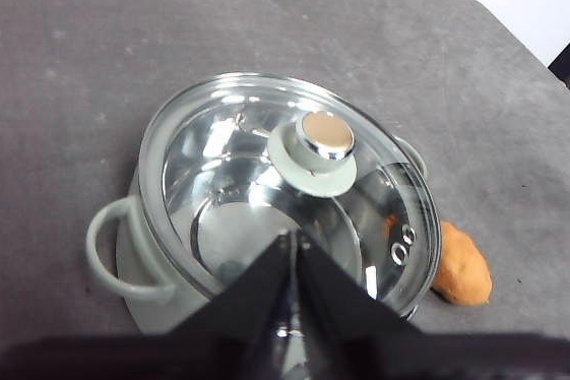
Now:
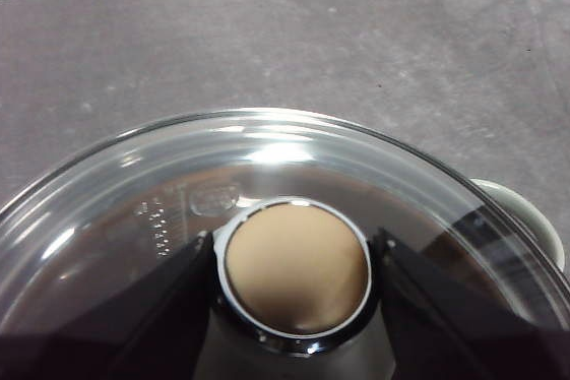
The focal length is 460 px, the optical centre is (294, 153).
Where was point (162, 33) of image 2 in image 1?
[180, 6]
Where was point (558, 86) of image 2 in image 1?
[447, 104]
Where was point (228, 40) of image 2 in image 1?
[229, 23]
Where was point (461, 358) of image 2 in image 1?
on the gripper
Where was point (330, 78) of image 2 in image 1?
[301, 67]
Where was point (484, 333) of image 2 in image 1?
on the gripper
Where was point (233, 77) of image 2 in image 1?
[233, 51]
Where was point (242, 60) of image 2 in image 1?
[239, 40]
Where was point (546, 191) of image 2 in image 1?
[426, 165]
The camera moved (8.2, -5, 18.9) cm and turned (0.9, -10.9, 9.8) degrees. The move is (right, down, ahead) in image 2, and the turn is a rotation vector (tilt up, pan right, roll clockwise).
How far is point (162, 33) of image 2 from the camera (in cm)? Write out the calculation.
In image 1: (180, 6)
Lens distortion: small
With the camera's turn undone = (180, 6) rotated by (-0.9, 10.9, -9.8) degrees = (248, 32)
Parallax in x = 248 - 162 = 86 px
Pixels from centre = 248 - 294 = -46 px
Depth = (focal length * move right - pixels from centre * move ahead) / parallax = (460 * 8.2 - (-46) * 18.9) / 86 = (3772 - (-869.4)) / 86 = 4641.4 / 86 = 54.0 cm
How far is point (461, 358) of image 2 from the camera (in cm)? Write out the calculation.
In image 1: it moves with the camera, so can't triangulate
Estimated depth ≈ 7.8 cm
